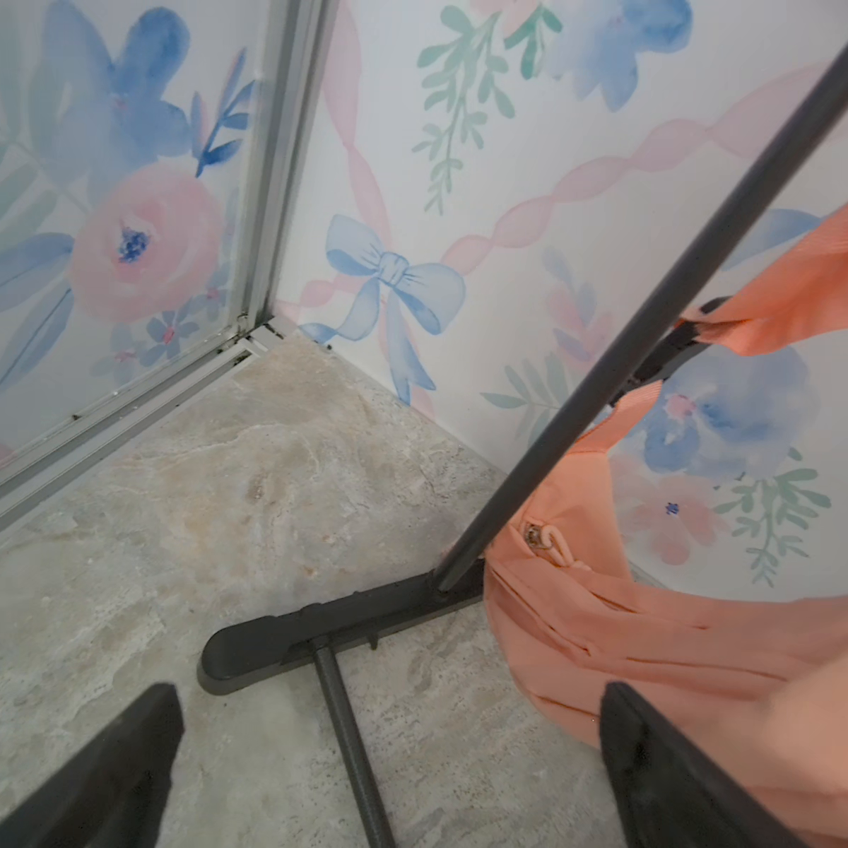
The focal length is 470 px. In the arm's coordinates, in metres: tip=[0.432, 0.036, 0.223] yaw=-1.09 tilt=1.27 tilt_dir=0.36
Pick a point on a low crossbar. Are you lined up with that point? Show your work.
Low crossbar: pixel (351, 734)
Where the gripper would land if it went straight down: (241, 839)
Error right in the image ≈ 0.048 m
Error up in the image ≈ 0.043 m
Image right, in the arm's axes = (cos(yaw), sin(yaw)) = (cos(-1.09), sin(-1.09)) = (0.462, -0.887)
Image up, in the arm's axes = (-sin(yaw), cos(yaw)) = (0.887, 0.462)
Move = error right * image right + error up * image up = 0.048 * (0.462, -0.887) + 0.043 * (0.887, 0.462) = (0.060, -0.023) m
New position = tip + move = (0.432, 0.036) + (0.060, -0.023) = (0.492, 0.013) m
Distance to move = sqrt(0.060^2 + (-0.023)^2) = 0.064 m
Lined up (within 0.02 m)? 0.064 >= 0.02, so no
